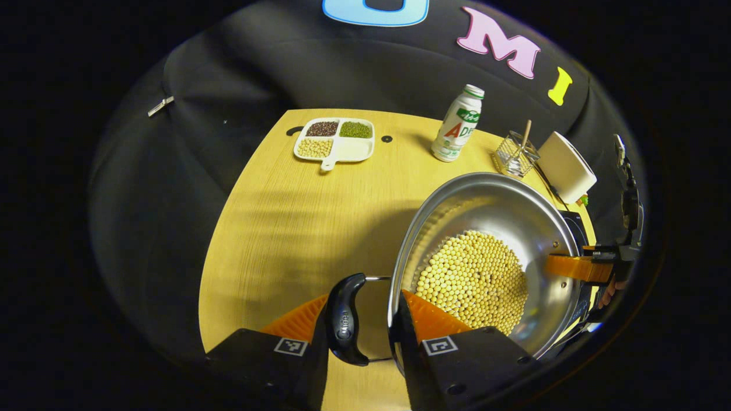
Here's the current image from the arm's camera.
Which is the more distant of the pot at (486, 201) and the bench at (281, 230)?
the bench

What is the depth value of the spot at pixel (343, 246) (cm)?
25 centimetres

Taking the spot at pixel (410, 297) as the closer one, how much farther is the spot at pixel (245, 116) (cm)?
33 centimetres

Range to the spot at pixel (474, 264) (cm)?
19 centimetres

